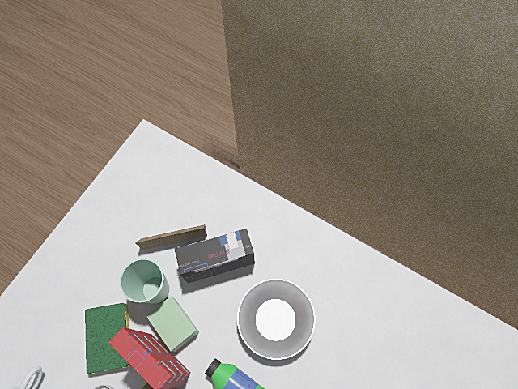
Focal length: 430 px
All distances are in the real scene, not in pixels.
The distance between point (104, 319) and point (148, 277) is 10.3 centimeters.
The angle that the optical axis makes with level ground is 69 degrees.
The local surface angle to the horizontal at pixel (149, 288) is 0 degrees.
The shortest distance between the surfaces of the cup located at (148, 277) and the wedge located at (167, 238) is 4.8 centimeters.
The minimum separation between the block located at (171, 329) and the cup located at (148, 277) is 0.8 centimeters.
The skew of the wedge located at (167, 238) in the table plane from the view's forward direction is 78 degrees.
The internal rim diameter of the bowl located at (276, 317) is 13.2 centimeters.
